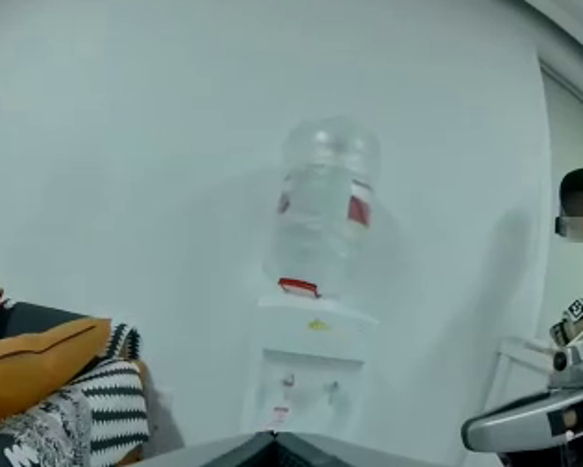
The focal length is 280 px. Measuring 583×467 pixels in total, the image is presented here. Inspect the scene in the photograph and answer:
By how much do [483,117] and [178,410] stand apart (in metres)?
1.75

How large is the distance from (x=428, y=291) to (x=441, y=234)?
0.23 metres

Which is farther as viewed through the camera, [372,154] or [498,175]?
[498,175]

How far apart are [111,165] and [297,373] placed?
0.95 metres

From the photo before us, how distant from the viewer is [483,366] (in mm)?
977

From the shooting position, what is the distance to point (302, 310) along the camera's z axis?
605mm

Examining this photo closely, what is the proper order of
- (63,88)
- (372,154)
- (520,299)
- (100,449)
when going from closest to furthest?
(100,449)
(372,154)
(63,88)
(520,299)

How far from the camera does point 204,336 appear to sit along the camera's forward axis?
2.882ft

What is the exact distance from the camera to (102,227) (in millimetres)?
892

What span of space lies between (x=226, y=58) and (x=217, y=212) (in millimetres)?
614

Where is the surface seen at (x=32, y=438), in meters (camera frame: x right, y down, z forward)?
(-0.455, 0.327, 0.280)

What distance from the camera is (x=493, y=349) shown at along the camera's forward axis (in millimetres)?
992

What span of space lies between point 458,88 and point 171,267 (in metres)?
1.39

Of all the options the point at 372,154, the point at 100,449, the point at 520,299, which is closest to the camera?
the point at 100,449

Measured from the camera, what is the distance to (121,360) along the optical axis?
2.414 ft

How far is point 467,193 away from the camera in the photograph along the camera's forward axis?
3.487ft

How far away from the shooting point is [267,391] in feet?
1.94

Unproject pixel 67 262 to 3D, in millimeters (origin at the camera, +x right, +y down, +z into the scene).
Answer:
(-825, 68, 857)

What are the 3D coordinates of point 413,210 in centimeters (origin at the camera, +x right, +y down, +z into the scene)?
(45.4, -9.7, 102.2)

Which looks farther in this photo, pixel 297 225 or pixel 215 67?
pixel 215 67

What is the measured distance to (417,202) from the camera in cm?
102.8

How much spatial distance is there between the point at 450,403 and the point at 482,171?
982 mm

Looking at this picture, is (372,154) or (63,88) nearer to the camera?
(372,154)
